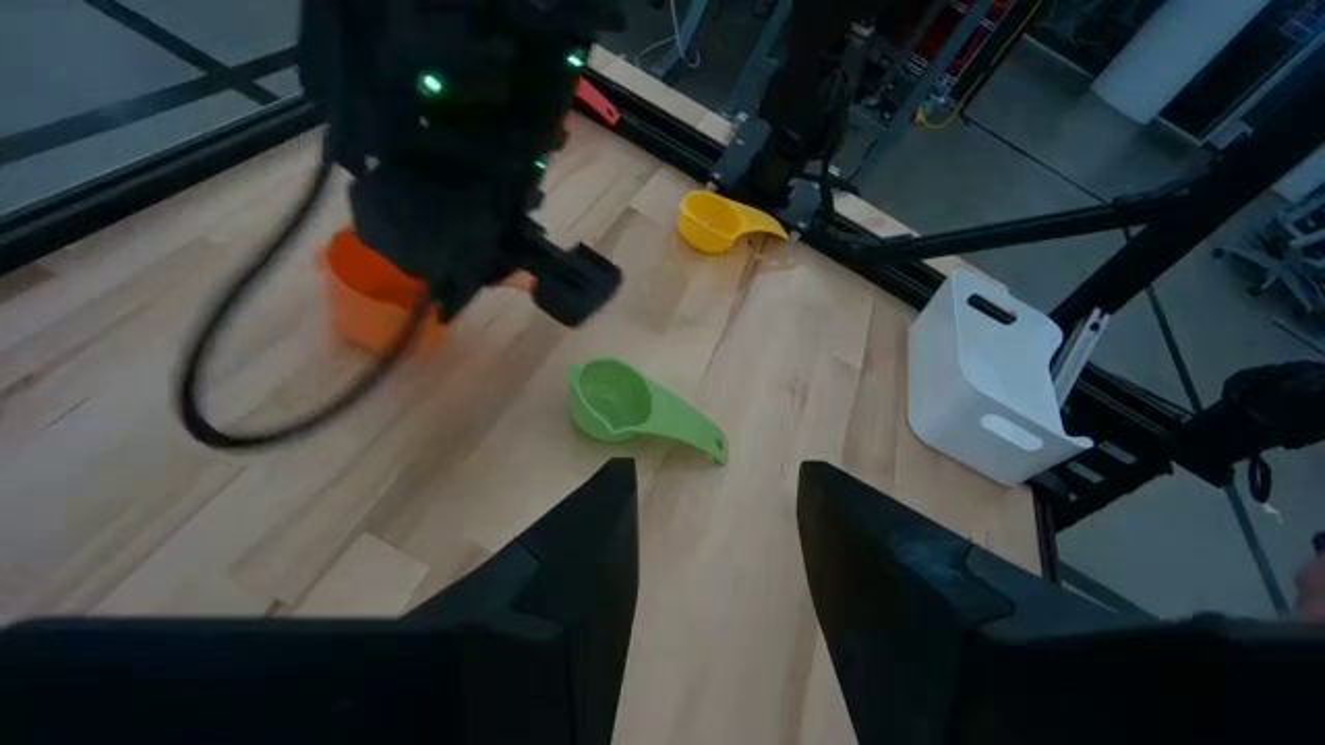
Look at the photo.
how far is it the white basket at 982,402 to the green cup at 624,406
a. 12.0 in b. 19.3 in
a. 12.0 in

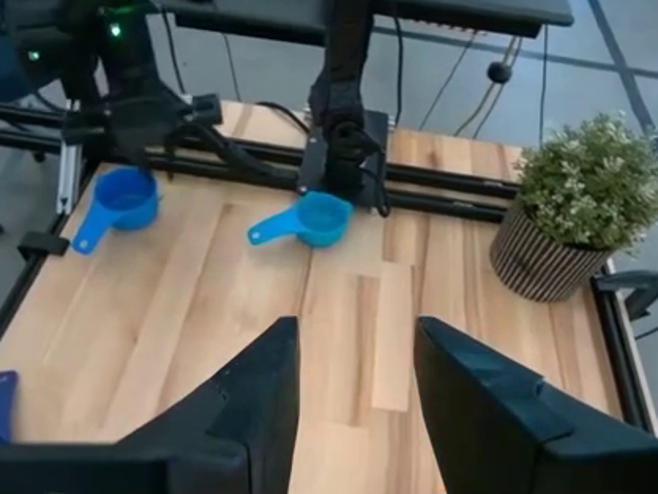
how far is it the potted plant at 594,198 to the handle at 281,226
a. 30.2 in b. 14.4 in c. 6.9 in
b. 14.4 in

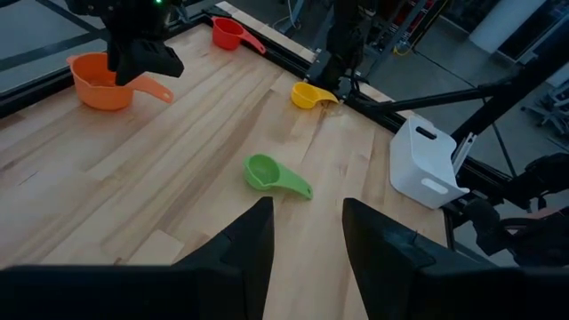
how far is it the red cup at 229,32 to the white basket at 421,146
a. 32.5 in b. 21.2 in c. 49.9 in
b. 21.2 in

